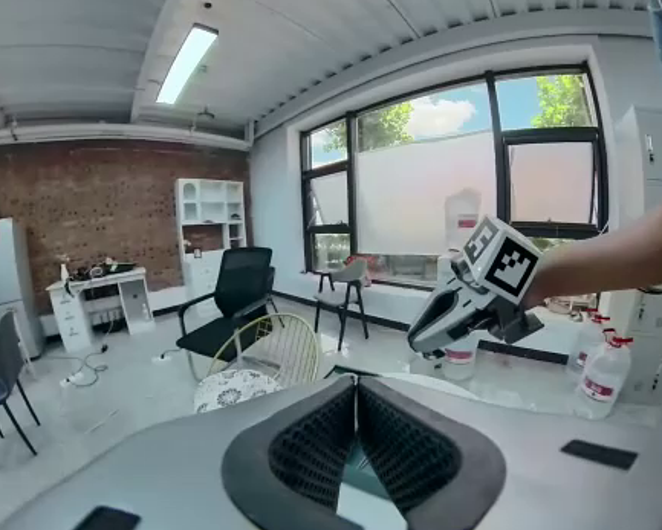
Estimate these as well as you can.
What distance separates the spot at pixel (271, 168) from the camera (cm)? ~391 centimetres
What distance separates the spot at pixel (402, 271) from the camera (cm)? ~298 centimetres
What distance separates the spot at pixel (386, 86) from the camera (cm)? ~224 centimetres
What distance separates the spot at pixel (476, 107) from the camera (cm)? ~193 centimetres
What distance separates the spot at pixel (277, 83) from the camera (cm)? ~265 centimetres
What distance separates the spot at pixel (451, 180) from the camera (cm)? ~232 centimetres
